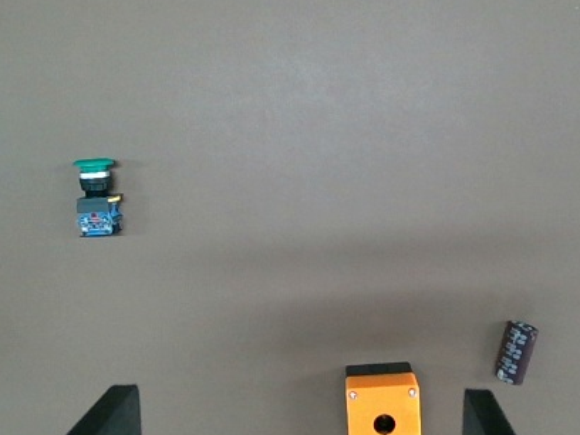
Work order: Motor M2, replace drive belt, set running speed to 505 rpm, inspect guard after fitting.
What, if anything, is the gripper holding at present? Nothing visible
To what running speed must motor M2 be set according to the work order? 505 rpm
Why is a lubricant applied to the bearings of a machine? A lubricant reduces friction and wear between the moving surfaces.
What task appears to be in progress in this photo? Apparently handling or sorting electrical parts
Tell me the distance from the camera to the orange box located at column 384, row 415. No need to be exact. The orange box located at column 384, row 415 sits about 55 cm away.
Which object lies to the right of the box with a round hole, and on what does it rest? A dark cylinder with pale markings, resembling a capacitor, lies on the plain grey surface.
